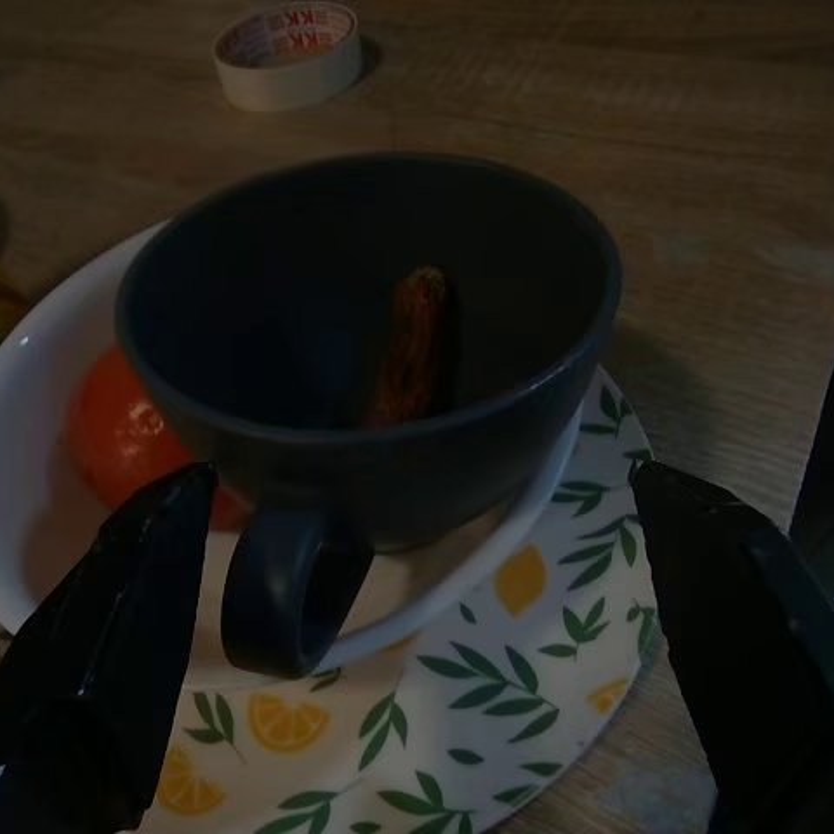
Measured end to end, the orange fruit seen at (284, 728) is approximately 17 mm.
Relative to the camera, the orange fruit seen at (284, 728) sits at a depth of 162 mm.
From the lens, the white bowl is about 168 mm away.
